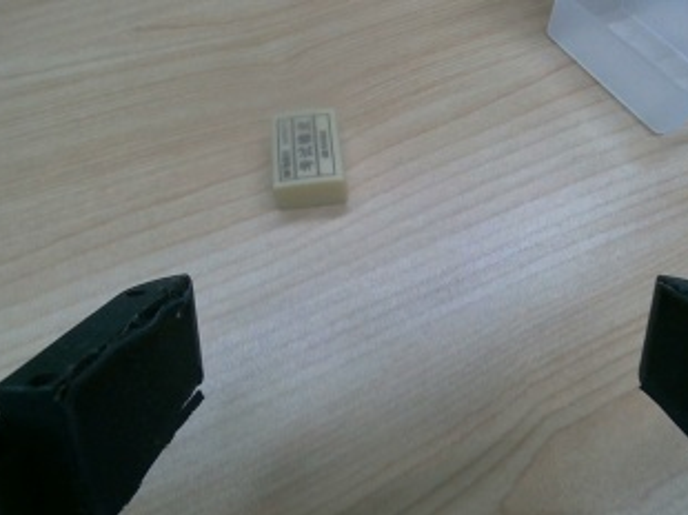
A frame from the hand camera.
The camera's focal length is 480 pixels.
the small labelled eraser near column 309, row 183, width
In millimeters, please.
22 mm
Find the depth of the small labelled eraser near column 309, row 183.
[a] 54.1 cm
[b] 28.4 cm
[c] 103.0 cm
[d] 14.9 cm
[d] 14.9 cm
